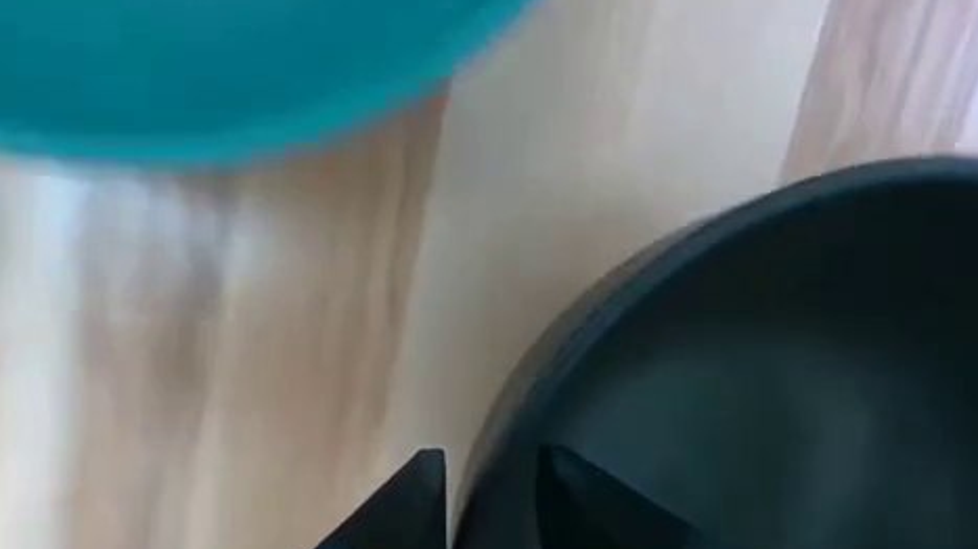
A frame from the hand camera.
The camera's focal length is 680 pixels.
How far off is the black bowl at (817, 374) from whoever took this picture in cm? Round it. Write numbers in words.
Fifteen centimetres.

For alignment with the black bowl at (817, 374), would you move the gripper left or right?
Right.

